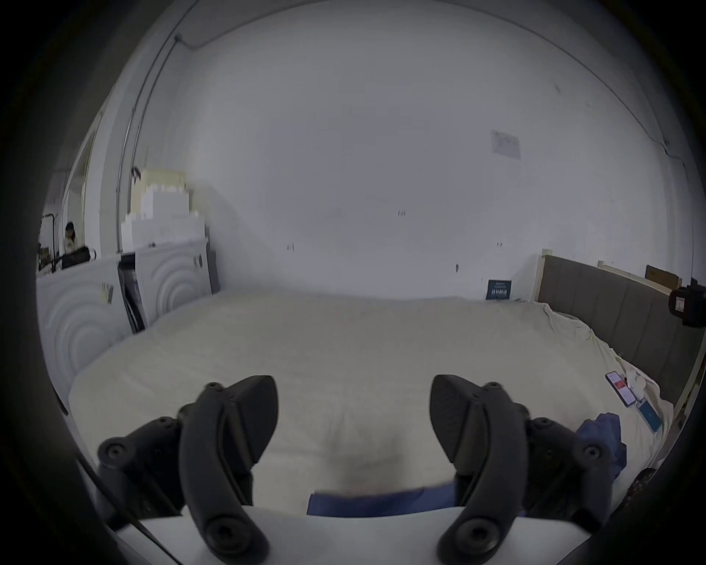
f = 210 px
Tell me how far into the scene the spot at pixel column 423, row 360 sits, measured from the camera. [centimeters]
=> 55.5 centimeters
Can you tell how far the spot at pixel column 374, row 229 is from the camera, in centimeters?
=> 111.3 centimeters
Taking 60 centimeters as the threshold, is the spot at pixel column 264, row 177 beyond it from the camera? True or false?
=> True
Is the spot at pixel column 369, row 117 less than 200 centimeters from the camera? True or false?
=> True
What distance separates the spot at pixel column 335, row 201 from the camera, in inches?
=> 43.4 inches
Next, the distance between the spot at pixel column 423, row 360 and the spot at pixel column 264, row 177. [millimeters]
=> 1292 millimeters
